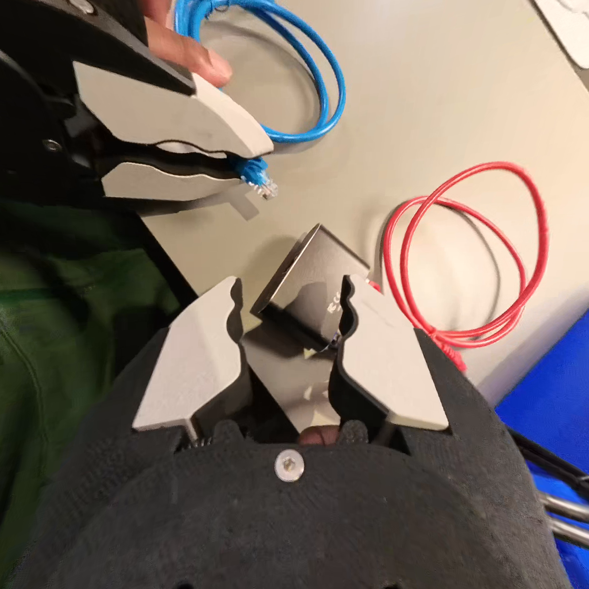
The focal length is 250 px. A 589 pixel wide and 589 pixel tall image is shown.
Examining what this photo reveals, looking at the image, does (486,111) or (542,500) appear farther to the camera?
(486,111)

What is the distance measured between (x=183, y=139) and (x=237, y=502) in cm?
14.3

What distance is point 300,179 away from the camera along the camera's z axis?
203 millimetres

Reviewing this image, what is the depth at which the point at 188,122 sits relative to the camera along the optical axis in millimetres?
114

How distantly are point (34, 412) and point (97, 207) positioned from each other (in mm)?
151

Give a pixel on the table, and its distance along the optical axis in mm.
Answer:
[430,95], 257 mm

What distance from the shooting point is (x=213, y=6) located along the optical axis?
18.2 cm

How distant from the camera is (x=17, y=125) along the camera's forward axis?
0.093m

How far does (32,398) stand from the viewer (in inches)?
6.74

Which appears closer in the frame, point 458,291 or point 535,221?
point 458,291

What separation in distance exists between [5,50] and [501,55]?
46.0 centimetres

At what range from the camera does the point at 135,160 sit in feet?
0.406

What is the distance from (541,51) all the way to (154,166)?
0.506 m

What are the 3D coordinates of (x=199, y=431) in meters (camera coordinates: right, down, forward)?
(-0.025, 0.036, 0.065)

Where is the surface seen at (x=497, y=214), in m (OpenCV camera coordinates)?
(0.210, -0.083, 0.257)

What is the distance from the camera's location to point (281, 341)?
0.585ft

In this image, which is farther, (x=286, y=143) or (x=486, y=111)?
(x=486, y=111)

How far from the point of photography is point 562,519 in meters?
0.106
